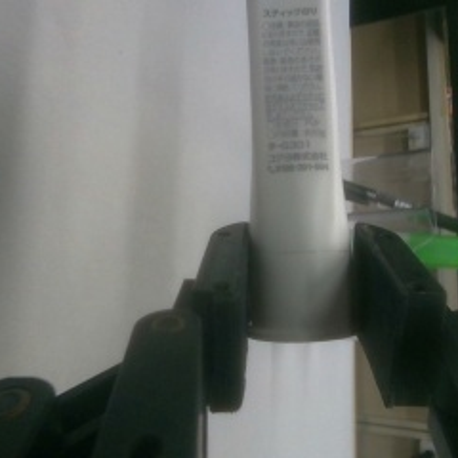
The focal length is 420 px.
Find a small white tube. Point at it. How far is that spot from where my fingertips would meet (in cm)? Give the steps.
Where the fingertips would meet: pixel (297, 253), depth ~ 11.2 cm
Small white tube: pixel (296, 27), depth ~ 8.2 cm
Forward = object depth - fingertip depth = 8.2 - 11.2 = -3.0 cm
Right of the fingertips ~ -0.3 cm
Down from the fingertips ~ -4.6 cm
Straight-line distance = sqrt(forward**2 + right**2 + down**2) = sqrt((-3.0)**2 + (-0.3)**2 + (-4.6)**2) = 5.5 cm
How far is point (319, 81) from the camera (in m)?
0.080
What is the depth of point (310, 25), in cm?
8.1
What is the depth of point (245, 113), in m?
0.254
